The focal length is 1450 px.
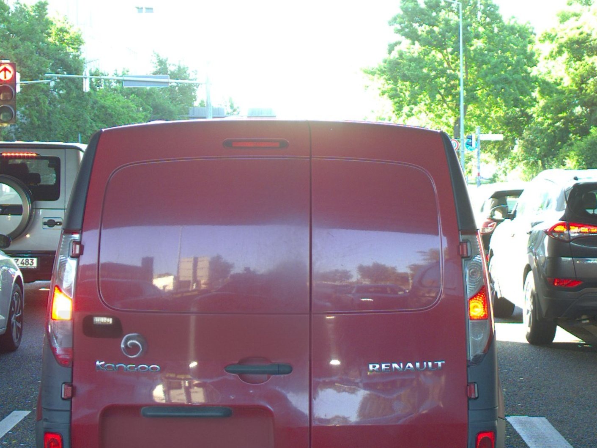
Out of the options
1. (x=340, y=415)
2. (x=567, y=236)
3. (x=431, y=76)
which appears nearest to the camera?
(x=340, y=415)

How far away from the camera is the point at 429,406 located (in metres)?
5.08

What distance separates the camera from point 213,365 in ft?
16.7

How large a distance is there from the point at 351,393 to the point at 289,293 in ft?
1.35

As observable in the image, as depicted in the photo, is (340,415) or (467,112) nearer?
(340,415)

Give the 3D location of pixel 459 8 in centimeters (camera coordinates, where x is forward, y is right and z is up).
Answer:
(7350, 819, 1090)

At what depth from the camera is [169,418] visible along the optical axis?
5.10 metres

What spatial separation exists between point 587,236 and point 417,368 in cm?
786

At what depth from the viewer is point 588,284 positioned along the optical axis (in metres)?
12.4

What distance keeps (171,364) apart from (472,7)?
68.8m

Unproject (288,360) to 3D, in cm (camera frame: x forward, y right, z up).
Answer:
(508, -4, -47)

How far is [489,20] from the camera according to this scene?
7504 cm

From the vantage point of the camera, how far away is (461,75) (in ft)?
238

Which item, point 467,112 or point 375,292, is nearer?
point 375,292

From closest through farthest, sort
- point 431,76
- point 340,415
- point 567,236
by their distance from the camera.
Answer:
point 340,415, point 567,236, point 431,76

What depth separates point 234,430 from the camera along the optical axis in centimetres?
508

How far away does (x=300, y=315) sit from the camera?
507 centimetres

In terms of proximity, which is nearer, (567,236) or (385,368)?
(385,368)

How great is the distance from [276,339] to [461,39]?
218ft

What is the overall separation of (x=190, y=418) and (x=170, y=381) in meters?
0.15

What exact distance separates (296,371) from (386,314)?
37 cm

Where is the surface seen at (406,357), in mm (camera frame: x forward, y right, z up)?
(5095, 382, -467)

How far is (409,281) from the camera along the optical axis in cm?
511
